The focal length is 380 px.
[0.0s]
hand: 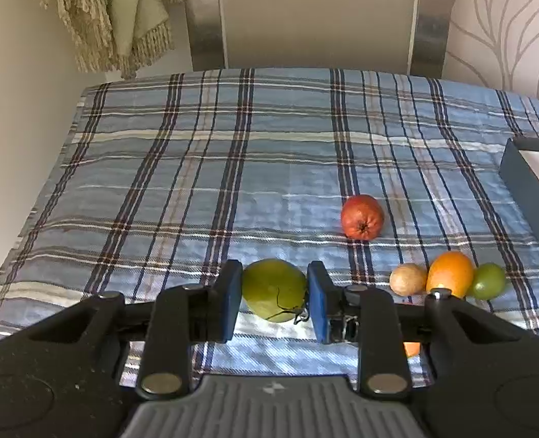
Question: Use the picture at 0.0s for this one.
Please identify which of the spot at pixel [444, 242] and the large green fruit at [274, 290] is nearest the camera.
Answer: the large green fruit at [274, 290]

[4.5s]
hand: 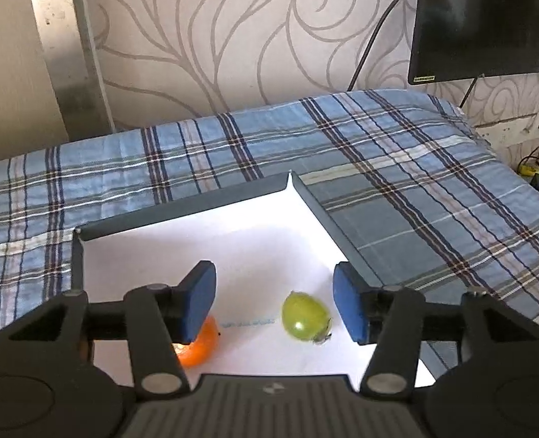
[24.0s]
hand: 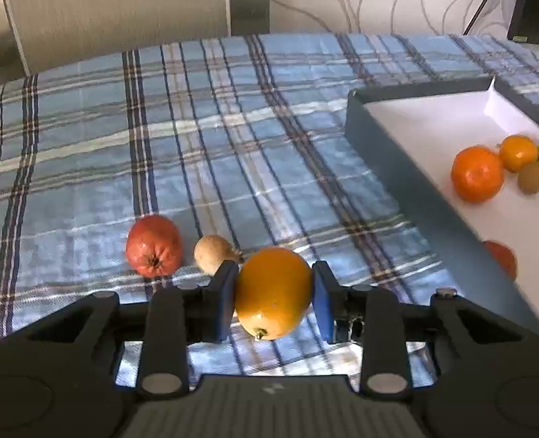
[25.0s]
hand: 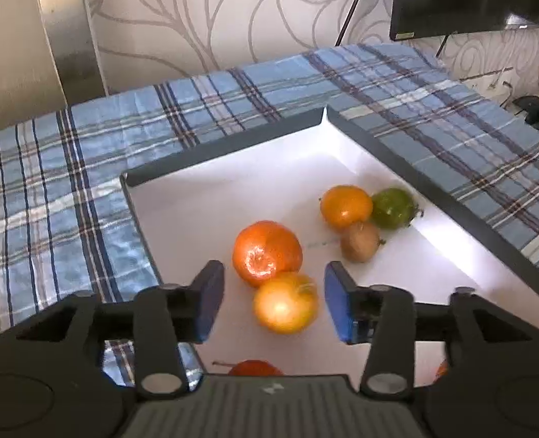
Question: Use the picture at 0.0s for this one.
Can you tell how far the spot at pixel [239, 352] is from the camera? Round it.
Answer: 23 cm

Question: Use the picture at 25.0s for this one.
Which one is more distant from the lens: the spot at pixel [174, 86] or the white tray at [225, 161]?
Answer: the spot at pixel [174, 86]

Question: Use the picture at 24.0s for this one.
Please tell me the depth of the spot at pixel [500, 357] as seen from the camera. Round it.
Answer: 6 cm

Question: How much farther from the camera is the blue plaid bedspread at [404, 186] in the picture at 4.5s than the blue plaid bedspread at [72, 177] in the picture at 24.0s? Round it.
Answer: 7 cm

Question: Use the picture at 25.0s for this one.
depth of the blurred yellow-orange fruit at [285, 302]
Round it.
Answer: 18 cm

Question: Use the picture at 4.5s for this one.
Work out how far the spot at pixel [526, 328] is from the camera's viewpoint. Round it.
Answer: 7 cm

